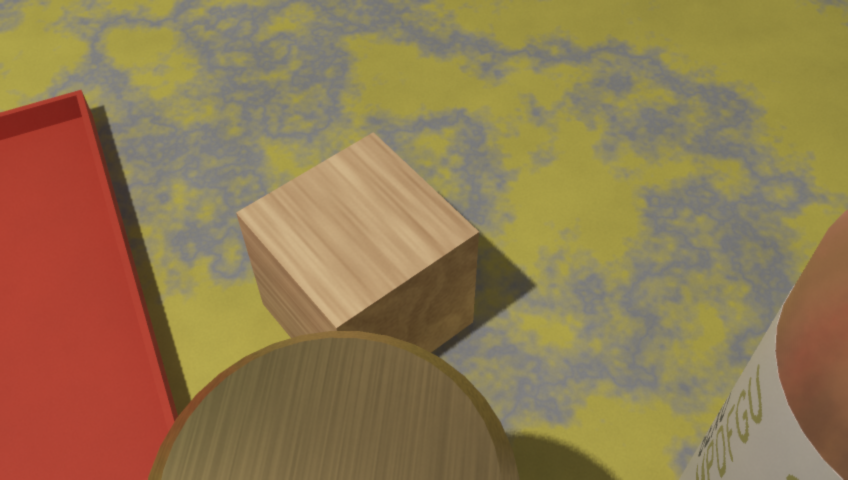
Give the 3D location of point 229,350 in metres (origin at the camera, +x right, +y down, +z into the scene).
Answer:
(-0.069, 0.039, 0.315)

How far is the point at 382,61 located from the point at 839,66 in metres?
0.203

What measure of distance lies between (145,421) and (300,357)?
131 mm

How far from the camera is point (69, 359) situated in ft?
1.016

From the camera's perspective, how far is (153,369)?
0.962 feet

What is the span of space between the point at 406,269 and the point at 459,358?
5.7 cm

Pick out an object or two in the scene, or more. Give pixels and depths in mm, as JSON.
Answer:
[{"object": "cube", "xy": [363, 250], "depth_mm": 273}]

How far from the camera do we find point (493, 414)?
0.184 meters

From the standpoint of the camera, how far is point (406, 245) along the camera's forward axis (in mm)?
274

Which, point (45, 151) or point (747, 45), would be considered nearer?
point (45, 151)

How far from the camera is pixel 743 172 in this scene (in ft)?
1.182

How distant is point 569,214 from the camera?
1.144 ft

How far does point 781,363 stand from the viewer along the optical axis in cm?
17.3

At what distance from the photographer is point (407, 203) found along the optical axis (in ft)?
0.929

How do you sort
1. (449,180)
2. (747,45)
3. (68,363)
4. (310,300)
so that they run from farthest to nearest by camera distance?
(747,45), (449,180), (68,363), (310,300)

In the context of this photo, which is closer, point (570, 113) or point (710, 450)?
point (710, 450)

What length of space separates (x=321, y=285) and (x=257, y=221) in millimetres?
32

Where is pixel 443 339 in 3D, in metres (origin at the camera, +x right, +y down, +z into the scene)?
(0.007, 0.035, 0.313)
